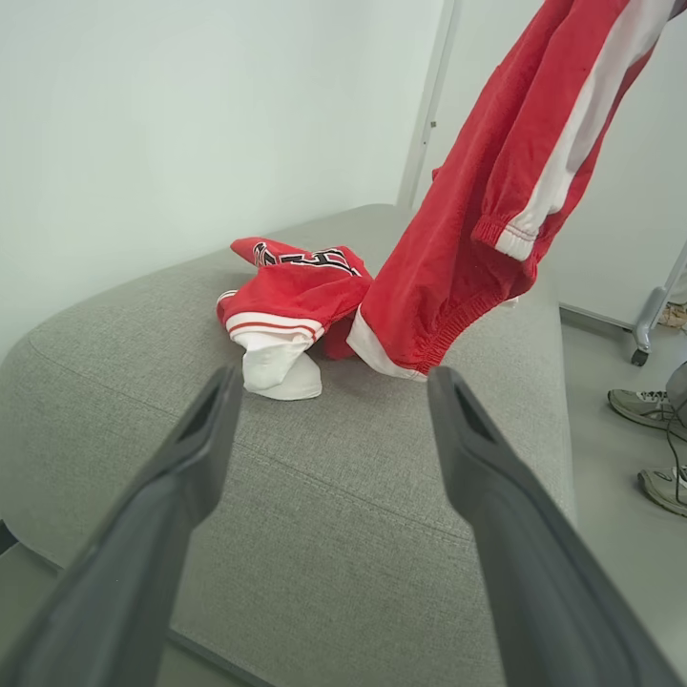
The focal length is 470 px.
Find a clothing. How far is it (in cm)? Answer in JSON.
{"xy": [511, 177], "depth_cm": 25.8}
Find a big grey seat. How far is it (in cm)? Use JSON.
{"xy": [334, 593], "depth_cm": 33.7}
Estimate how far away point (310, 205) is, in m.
1.052
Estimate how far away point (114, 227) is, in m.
0.557
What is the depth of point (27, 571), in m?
0.538
